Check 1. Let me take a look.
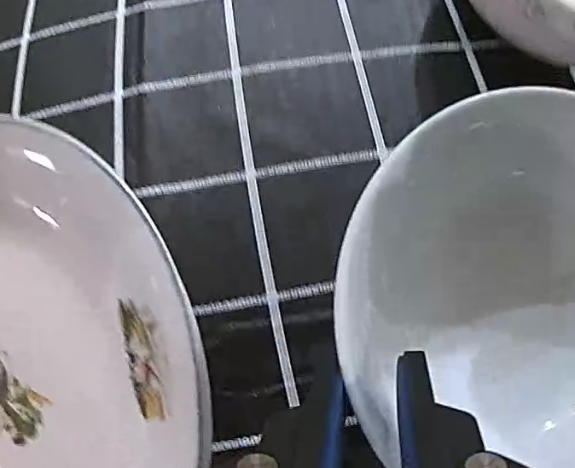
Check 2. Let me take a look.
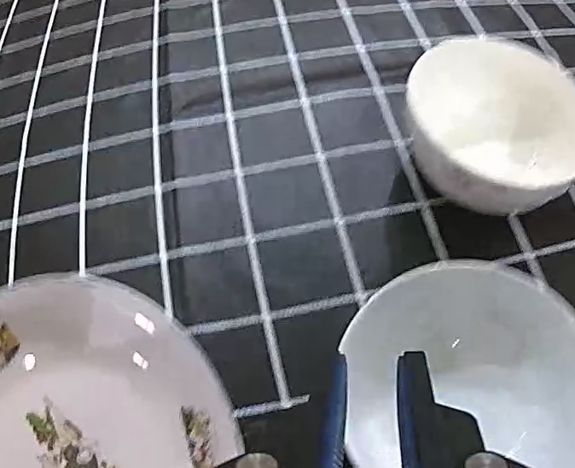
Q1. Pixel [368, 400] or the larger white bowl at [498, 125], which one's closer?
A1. Pixel [368, 400]

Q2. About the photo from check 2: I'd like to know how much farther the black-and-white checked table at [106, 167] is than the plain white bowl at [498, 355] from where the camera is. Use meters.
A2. 0.087 metres

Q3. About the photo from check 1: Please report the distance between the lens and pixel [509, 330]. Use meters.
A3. 0.138 metres

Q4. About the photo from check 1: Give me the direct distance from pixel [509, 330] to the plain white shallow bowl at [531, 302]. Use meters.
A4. 0.010 metres

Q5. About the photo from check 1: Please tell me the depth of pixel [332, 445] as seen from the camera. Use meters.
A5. 0.086 metres

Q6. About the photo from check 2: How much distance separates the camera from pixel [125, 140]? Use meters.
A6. 0.322 metres

